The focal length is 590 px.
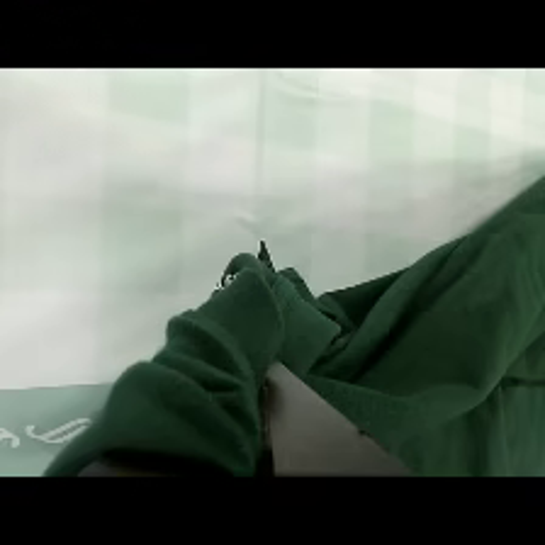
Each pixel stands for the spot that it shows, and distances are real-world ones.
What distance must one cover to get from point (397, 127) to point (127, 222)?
0.594 feet

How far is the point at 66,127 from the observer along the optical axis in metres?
0.236

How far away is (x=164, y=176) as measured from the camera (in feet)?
0.857

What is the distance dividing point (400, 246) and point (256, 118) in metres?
0.121

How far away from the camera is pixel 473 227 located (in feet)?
1.277

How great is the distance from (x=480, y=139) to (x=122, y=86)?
250mm

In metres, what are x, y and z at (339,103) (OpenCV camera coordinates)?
(0.047, -0.097, 0.318)

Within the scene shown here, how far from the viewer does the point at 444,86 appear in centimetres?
36.6

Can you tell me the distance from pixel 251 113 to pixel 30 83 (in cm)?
10.5

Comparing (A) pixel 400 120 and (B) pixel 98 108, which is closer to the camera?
(B) pixel 98 108

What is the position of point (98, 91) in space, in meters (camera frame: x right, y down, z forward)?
(-0.065, -0.080, 0.243)

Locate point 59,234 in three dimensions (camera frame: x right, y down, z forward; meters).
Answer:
(-0.078, -0.019, 0.235)

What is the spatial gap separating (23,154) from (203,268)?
91 millimetres

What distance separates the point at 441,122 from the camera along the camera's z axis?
36.7 cm

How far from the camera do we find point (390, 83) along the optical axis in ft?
1.120

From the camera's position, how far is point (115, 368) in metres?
0.248

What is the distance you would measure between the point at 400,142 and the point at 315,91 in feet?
0.230

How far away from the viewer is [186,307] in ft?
0.878

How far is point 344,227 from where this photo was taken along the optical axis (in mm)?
323
